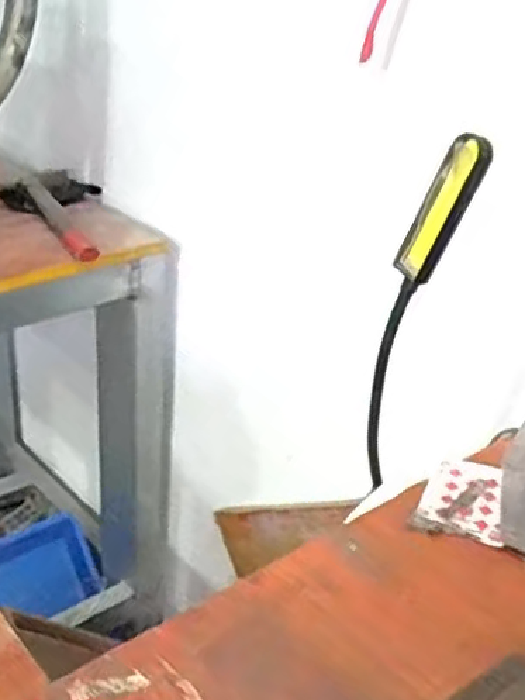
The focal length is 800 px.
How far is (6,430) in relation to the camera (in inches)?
60.16

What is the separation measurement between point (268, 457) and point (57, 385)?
509 millimetres

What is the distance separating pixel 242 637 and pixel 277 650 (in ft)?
0.067

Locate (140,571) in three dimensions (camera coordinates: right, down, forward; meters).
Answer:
(-0.193, 0.348, 1.223)

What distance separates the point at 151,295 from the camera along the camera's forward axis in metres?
1.012

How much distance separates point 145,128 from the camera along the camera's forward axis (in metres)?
1.058

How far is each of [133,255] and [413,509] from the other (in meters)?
0.521

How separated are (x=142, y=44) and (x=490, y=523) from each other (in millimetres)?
713

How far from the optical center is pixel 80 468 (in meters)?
1.532

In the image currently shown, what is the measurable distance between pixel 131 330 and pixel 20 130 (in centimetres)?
38.8

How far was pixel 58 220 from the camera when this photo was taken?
1.007m

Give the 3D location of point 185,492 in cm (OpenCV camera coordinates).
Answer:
(-11.9, 21.6, 119.4)

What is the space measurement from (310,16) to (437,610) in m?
0.611

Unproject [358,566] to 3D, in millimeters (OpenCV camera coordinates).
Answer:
(58, 135, 498)

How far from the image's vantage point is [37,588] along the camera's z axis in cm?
128.1

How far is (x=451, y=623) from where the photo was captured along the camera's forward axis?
1.531 feet

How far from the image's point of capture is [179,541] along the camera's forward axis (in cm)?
121.6

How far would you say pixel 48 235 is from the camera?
0.969 meters
